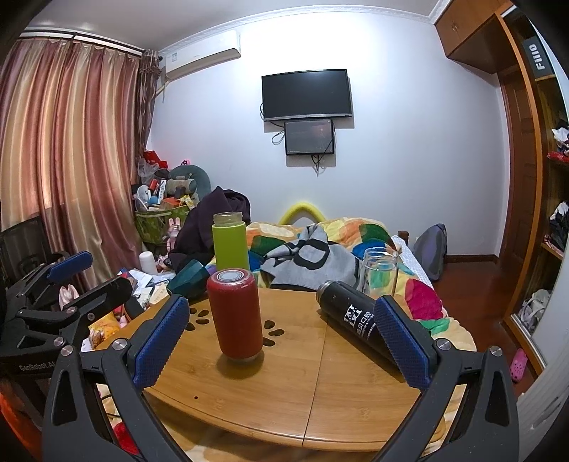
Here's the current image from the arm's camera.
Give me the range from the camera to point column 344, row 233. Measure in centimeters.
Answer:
I'd estimate 103.5 cm.
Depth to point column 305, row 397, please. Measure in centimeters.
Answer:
Roughly 20.6 cm.
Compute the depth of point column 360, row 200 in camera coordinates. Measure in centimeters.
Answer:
177.5 cm, roughly.
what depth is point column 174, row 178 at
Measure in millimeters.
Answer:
1943 mm or so.
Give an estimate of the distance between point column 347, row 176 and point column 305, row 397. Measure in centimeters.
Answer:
~176.5 cm
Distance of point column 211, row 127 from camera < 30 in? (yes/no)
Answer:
No.
